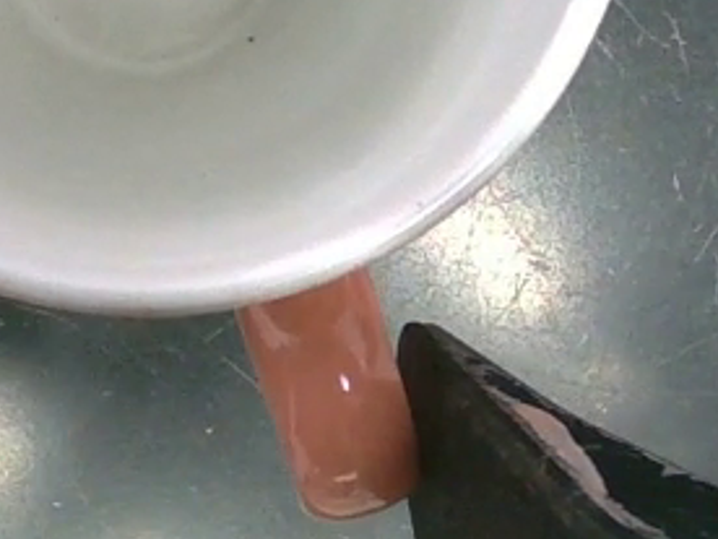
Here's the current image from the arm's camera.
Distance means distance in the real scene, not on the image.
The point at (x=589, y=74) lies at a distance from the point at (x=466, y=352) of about 0.089m.
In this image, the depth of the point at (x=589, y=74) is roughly 0.206m.
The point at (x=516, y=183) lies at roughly 0.207m from the camera.
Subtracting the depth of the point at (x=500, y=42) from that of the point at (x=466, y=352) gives 0.028m.
